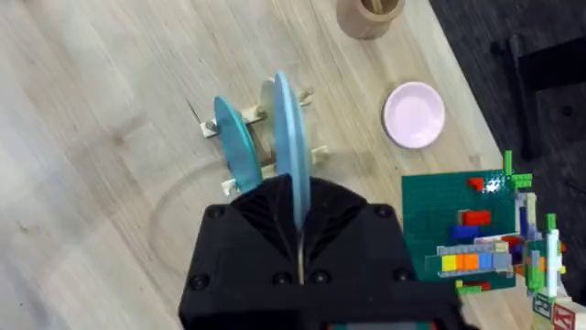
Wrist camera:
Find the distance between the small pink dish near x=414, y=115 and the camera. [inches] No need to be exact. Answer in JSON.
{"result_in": 16}

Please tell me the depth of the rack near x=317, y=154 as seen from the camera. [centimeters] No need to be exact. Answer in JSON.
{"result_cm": 39}

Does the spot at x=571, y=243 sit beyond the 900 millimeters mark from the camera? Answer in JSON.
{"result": true}

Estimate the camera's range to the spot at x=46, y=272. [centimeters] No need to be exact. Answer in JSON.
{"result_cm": 35}

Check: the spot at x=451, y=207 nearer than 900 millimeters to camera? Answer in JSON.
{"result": true}

